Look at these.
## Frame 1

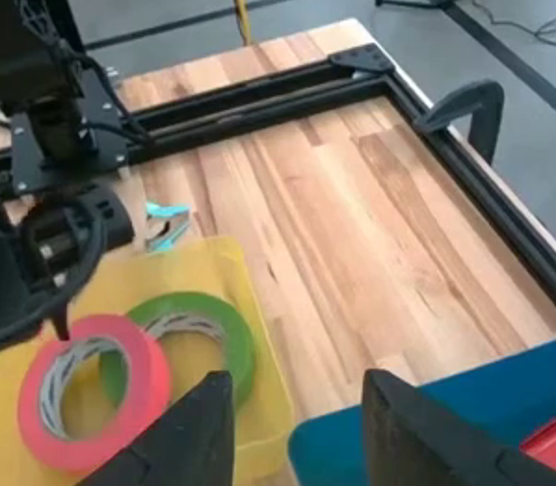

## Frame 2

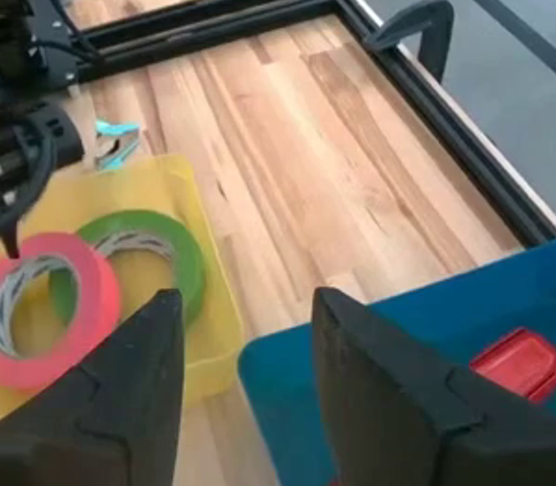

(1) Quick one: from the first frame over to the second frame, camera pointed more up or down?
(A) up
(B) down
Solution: (B) down
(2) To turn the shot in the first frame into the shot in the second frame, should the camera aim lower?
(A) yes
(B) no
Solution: (A) yes
